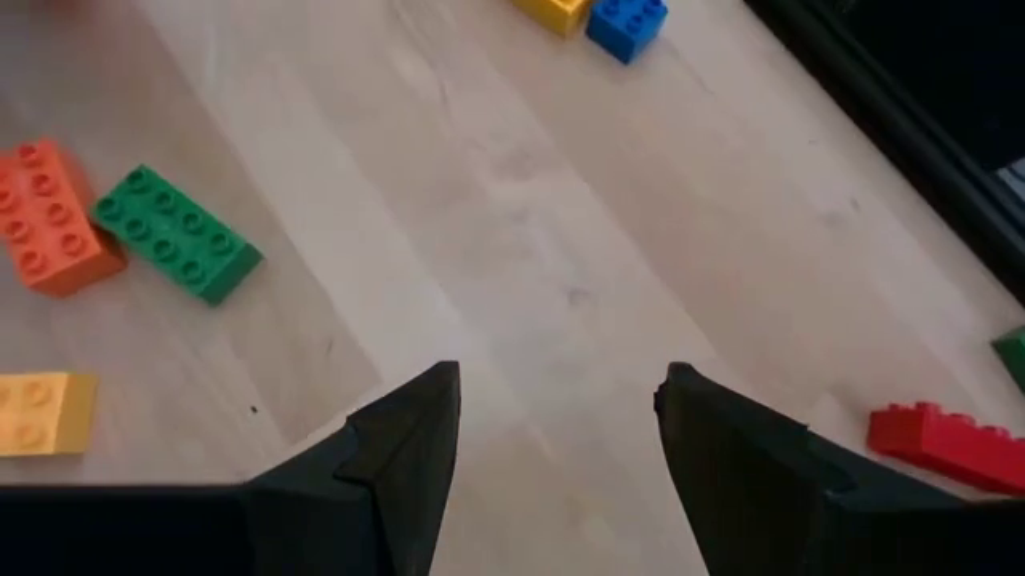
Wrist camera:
[request] closest to cam between the blue block @ (625, 24) and the green block @ (148, 213)?
[reply] the green block
[request] Looking at the green block @ (148, 213), how wide is it (cm)?
[reply] 3 centimeters
[request] The red block @ (931, 439) to the orange block @ (44, 399), how far (cm)?
[reply] 37 centimeters
[request] how long is the green block @ (148, 213) actually, not in the image
Use cm.
[reply] 7 centimeters
